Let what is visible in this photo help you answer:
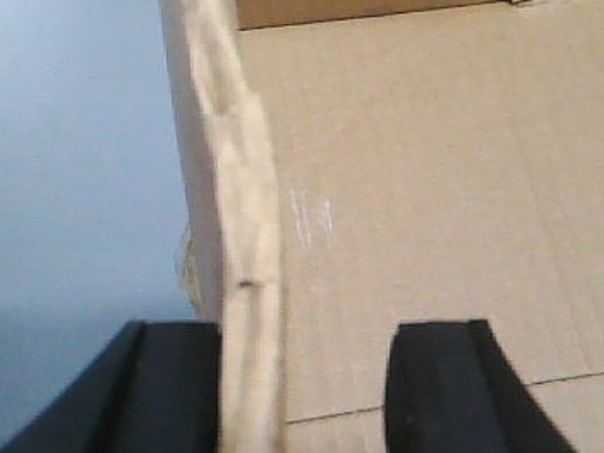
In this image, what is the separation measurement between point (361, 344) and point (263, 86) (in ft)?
0.342

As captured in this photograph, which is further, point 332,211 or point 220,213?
point 332,211

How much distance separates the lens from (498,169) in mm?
316

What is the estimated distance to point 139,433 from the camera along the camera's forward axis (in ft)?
0.292

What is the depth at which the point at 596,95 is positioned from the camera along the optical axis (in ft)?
1.080

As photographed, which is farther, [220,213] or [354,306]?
[354,306]

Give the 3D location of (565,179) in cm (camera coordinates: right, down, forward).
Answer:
(9.8, -1.8, 31.6)

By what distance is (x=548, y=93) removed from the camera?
0.329 meters

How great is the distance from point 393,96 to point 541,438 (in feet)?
0.814

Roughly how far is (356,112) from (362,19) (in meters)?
0.044

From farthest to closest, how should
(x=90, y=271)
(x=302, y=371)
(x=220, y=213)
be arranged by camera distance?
(x=90, y=271), (x=302, y=371), (x=220, y=213)

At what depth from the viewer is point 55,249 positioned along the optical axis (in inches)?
42.72

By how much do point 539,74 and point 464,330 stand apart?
0.816 feet

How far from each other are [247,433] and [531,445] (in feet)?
0.095

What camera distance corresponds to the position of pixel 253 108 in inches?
4.23

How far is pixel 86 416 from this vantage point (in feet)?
0.282

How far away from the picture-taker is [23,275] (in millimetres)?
1111

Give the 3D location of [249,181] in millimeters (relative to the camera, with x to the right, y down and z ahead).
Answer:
(-6, -6, 103)

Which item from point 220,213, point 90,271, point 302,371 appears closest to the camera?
point 220,213

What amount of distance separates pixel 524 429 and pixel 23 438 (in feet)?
0.162

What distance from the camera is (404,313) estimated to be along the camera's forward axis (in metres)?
0.291

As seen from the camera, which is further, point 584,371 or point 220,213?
point 584,371

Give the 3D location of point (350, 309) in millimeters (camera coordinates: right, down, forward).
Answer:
(17, 28, 292)
